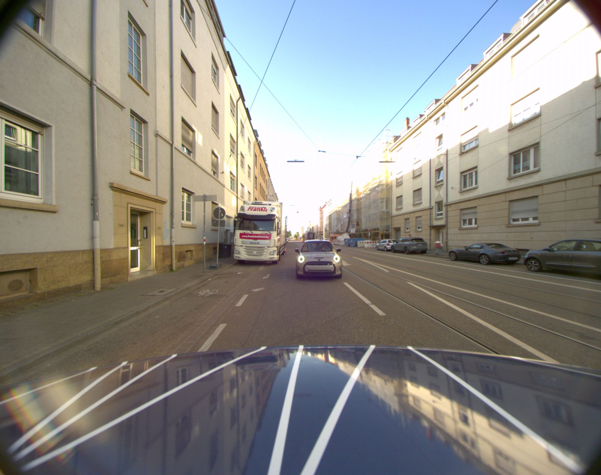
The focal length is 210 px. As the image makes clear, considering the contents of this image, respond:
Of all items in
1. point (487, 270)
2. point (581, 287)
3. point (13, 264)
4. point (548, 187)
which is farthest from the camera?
point (548, 187)

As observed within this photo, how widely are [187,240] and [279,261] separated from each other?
5.42 m

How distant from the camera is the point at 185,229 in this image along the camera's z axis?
10.4 meters

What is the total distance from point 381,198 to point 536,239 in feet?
63.1

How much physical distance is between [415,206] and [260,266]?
21309 millimetres

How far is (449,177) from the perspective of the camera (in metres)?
19.8

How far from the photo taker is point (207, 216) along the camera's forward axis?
1307 cm

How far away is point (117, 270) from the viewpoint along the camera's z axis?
20.8 ft

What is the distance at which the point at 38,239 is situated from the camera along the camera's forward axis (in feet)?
14.3

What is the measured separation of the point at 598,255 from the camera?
7.63 meters

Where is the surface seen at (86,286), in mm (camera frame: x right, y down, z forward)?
(-5481, 1180, 5369)

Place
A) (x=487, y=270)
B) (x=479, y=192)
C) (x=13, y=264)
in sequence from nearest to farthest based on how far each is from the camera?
(x=13, y=264) → (x=487, y=270) → (x=479, y=192)

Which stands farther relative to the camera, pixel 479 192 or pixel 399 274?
pixel 479 192

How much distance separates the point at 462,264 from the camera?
1354 centimetres

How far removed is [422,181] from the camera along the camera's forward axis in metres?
24.0

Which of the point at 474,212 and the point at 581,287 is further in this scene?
the point at 474,212

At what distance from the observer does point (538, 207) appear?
12646mm

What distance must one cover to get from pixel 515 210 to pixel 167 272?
20898mm

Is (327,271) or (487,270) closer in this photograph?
(327,271)

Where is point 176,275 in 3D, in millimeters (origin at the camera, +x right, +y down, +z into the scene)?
(-5236, 1478, 8835)

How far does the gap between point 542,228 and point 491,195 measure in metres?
4.06

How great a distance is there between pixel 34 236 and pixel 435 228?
1029 inches

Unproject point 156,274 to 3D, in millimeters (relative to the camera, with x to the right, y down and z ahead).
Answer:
(-5579, 1348, 8108)
